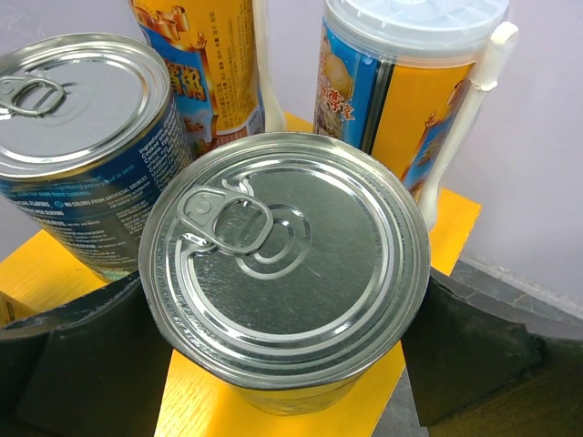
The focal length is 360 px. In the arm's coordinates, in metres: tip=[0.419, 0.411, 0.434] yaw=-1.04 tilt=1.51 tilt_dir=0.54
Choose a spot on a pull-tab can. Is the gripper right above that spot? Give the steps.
Pull-tab can: pixel (287, 246)
Where the gripper would land: (287, 259)
Offset right in the image ~ 0.000 m
Offset up in the image ~ -0.017 m (measured in the arm's xy plane; from this camera angle, the point appears above the landing spot)
Image right, in the arm's axes = (cos(yaw), sin(yaw)) = (cos(-1.04), sin(-1.04)) = (0.506, -0.862)
Image up, in the arm's axes = (-sin(yaw), cos(yaw)) = (0.862, 0.506)
Move = offset right * image right + offset up * image up = 0.000 * (0.506, -0.862) + (-0.017) * (0.862, 0.506) = (-0.015, -0.009) m
Goal = tip + move = (0.419, 0.411) + (-0.015, -0.009) = (0.404, 0.402) m
Length of the move = sqrt((-0.015)**2 + (-0.009)**2) = 0.017 m
Lined up (within 0.02 m)? 0.017 < 0.02, so yes
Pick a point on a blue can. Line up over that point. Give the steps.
Blue can: pixel (82, 109)
Where the gripper would land: (287, 259)
Offset right in the image ~ -0.084 m
Offset up in the image ~ 0.047 m
Image right, in the arm's axes = (cos(yaw), sin(yaw)) = (cos(-1.04), sin(-1.04)) = (0.506, -0.862)
Image up, in the arm's axes = (-sin(yaw), cos(yaw)) = (0.862, 0.506)
Move = offset right * image right + offset up * image up = -0.084 * (0.506, -0.862) + 0.047 * (0.862, 0.506) = (-0.002, 0.096) m
Goal = tip + move = (0.419, 0.411) + (-0.002, 0.096) = (0.417, 0.507) m
Length of the move = sqrt((-0.002)**2 + 0.096**2) = 0.096 m
Lined up before the move (within 0.02 m)? 0.096 >= 0.02, so no
